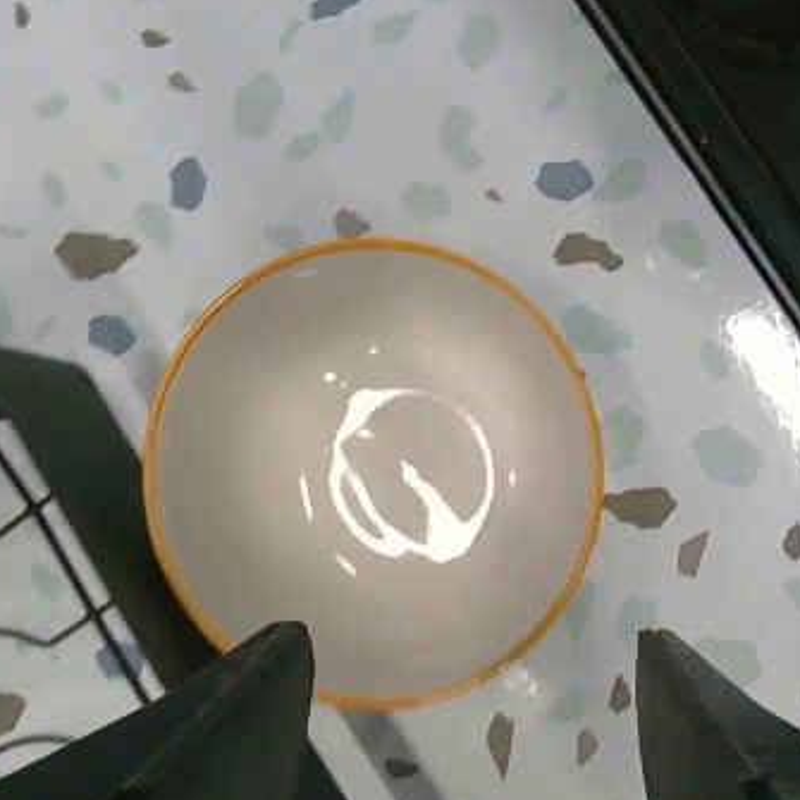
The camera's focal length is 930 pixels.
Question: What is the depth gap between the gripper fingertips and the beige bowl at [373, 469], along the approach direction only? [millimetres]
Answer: 108

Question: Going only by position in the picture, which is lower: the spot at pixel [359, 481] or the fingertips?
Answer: the fingertips

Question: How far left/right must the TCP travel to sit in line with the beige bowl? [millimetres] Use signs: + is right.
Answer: -35

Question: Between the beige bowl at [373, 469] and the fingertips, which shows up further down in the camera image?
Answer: the fingertips

